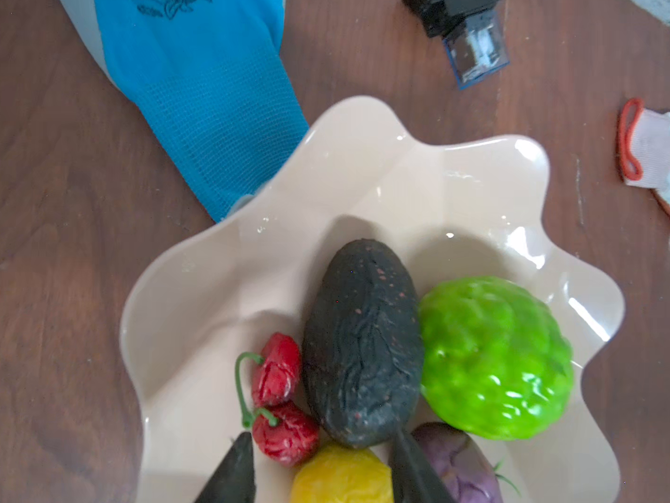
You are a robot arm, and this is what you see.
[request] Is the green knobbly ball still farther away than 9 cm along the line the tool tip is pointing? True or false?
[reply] False
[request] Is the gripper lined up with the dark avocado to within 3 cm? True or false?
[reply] True
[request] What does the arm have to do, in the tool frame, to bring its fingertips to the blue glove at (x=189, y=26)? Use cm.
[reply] Left by 6.2 cm / up by 11.4 cm / forward by 12.1 cm
